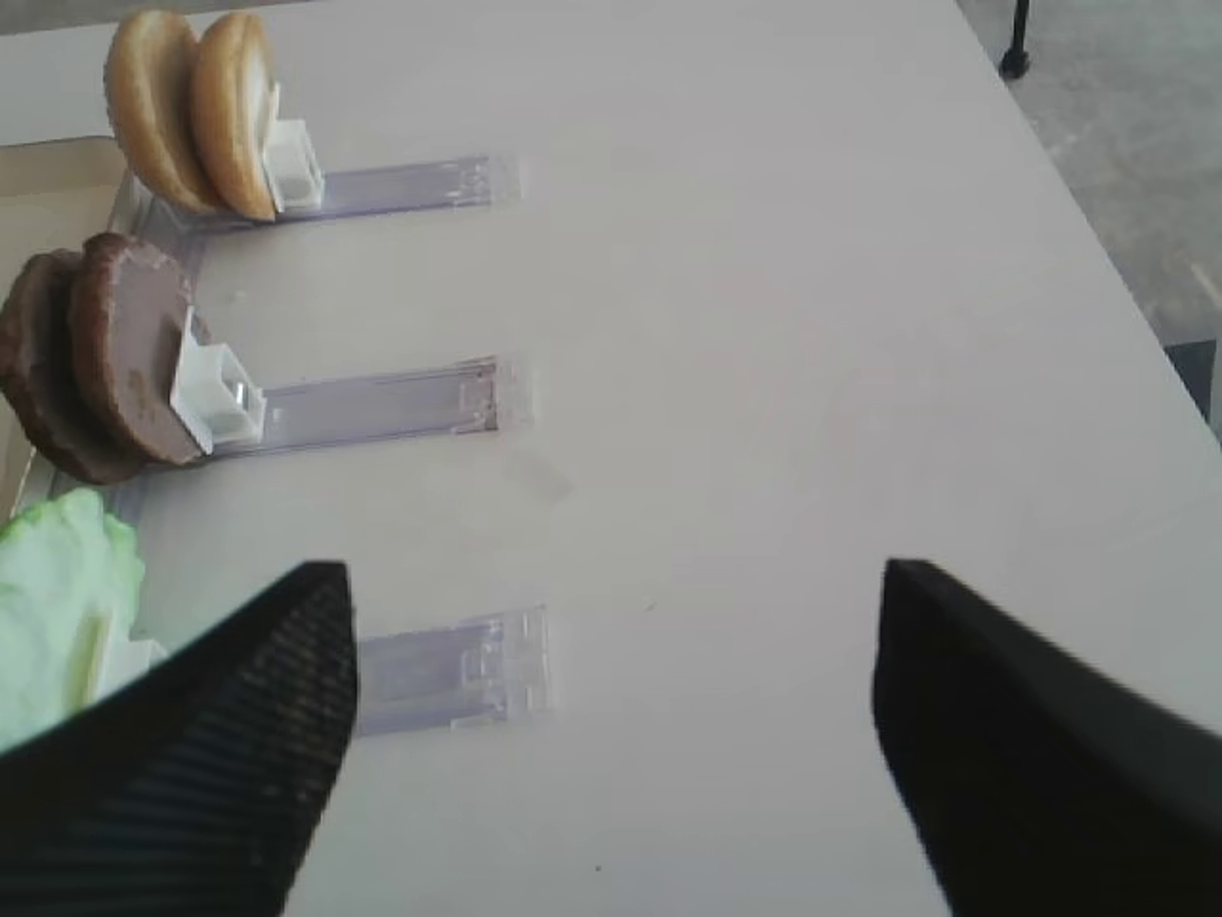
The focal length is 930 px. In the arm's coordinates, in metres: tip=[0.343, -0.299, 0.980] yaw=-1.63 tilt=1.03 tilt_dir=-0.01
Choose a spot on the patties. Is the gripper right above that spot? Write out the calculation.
Patties: at (96, 365)
Where the gripper would land: (660, 913)
Offset right in the image ≈ -0.185 m
Offset up in the image ≈ 0.156 m
Image right, in the arm's axes = (cos(yaw), sin(yaw)) = (cos(-1.63), sin(-1.63)) = (-0.059, -0.998)
Image up, in the arm's axes = (-sin(yaw), cos(yaw)) = (0.998, -0.059)
Move = offset right × image right + offset up × image up = -0.185 × (-0.059, -0.998) + 0.156 × (0.998, -0.059) = (0.167, 0.175) m
Goal = tip + move = (0.343, -0.299) + (0.167, 0.175) = (0.510, -0.124) m
Length of the move = √(0.167² + 0.175²) = 0.242 m
Lined up (within 0.02 m)? 0.242 ≥ 0.02, so no
